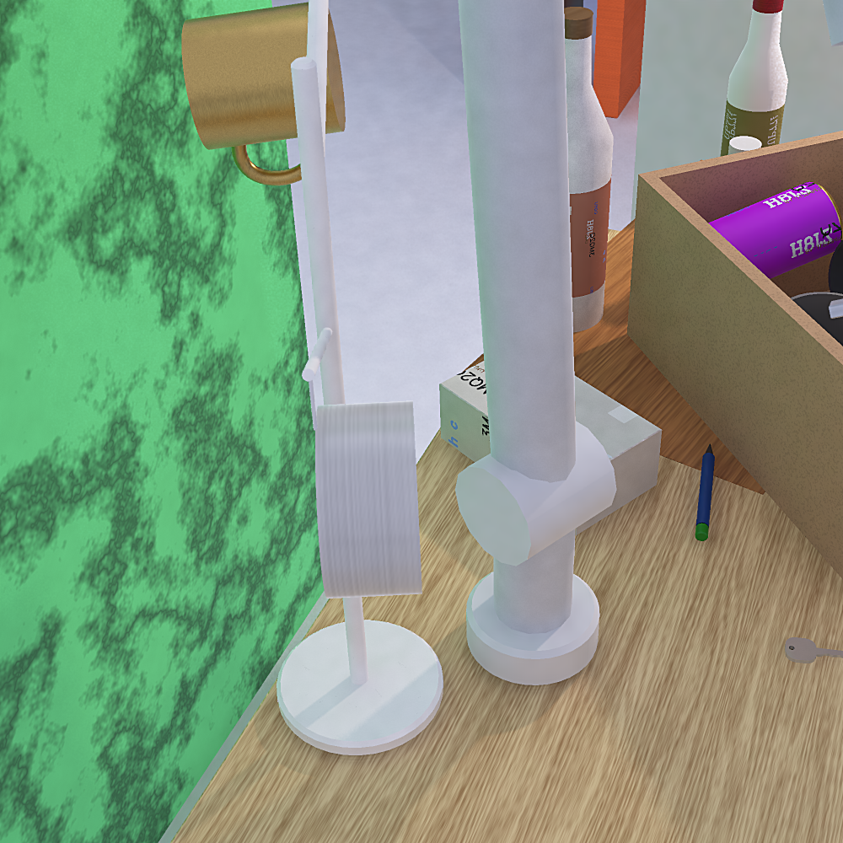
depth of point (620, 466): 107.6cm.
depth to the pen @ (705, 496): 110.0cm.
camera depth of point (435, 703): 93.9cm.
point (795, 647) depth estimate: 97.9cm.
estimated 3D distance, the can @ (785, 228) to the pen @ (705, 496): 24.8cm.
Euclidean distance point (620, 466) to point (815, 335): 18.3cm.
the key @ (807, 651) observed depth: 97.6cm.
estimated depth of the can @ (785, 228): 116.4cm.
